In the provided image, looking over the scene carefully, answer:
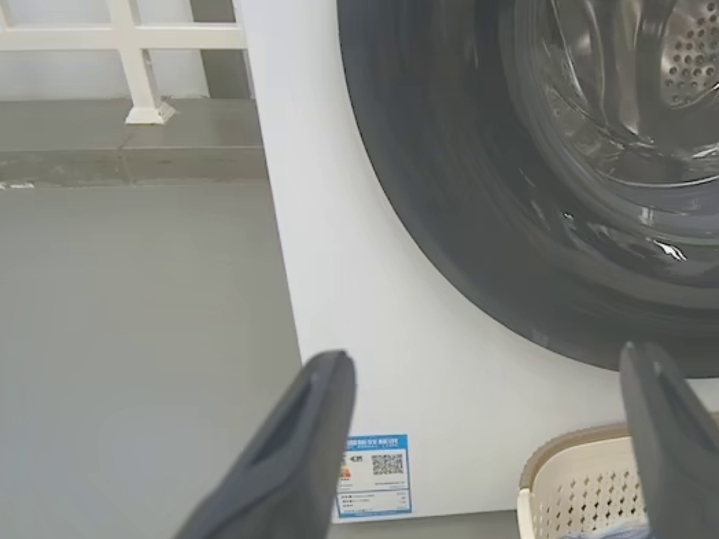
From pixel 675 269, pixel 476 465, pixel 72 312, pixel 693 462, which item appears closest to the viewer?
pixel 693 462

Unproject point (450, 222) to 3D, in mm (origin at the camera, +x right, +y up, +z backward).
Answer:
(55, 28, -409)

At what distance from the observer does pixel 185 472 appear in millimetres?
714

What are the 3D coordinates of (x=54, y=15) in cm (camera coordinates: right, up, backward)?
(-47.6, 40.4, -116.4)

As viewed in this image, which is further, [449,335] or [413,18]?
[449,335]

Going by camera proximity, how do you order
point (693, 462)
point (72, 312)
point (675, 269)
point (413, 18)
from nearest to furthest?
point (693, 462) < point (413, 18) < point (675, 269) < point (72, 312)

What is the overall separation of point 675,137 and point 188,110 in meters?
0.989

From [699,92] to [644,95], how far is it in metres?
0.041

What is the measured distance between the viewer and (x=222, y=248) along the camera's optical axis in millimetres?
1068

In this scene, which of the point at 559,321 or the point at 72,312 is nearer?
the point at 559,321

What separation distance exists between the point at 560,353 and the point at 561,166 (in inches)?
5.17

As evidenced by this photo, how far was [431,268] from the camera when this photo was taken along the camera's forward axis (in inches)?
18.16

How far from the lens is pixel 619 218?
441 mm

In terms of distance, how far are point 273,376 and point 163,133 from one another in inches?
23.01

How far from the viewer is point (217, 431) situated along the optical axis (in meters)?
0.756

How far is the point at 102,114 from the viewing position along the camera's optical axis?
1303mm

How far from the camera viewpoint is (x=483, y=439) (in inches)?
21.87

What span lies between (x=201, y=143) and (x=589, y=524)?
87.7 centimetres

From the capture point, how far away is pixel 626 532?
0.554 m

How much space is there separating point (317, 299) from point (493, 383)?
0.501 feet

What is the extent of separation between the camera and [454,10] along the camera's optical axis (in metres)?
0.353

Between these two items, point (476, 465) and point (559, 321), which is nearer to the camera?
point (559, 321)

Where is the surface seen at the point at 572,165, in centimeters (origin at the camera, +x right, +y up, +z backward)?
(14.0, 6.9, -42.8)
